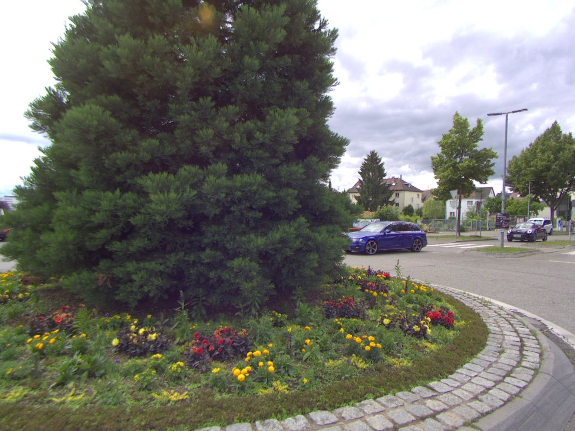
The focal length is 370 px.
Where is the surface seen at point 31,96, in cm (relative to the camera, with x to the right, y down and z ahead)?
(-380, -169, 533)

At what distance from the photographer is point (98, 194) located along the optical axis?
13.9 feet

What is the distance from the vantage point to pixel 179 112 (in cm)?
452

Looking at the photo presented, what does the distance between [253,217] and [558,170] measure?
50.0 meters

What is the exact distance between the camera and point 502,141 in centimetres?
1719

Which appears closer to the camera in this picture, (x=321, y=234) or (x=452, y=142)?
(x=321, y=234)

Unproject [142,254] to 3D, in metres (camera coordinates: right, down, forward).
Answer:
(-1.85, 0.48, 4.60)

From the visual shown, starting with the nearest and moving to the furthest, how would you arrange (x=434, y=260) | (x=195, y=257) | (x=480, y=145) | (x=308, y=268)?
(x=195, y=257)
(x=308, y=268)
(x=434, y=260)
(x=480, y=145)

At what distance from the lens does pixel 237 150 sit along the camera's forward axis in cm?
504

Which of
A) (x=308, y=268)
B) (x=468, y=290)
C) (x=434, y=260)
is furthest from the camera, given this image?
(x=434, y=260)

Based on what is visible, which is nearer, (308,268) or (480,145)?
(308,268)

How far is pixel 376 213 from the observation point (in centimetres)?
3159

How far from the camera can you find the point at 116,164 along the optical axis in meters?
4.58

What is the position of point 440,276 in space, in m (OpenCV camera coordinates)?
(3.96, 1.52, 9.55)

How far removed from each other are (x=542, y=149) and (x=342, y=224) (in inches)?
1877

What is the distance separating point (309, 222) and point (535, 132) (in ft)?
169

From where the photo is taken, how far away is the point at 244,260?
4.27 metres

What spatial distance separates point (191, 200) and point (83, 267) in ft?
6.84

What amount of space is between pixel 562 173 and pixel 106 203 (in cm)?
5086

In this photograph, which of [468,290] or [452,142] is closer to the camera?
[468,290]

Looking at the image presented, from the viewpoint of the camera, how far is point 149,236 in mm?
4518

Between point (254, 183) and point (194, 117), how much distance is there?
45.1 inches

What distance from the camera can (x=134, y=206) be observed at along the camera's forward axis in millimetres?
4225
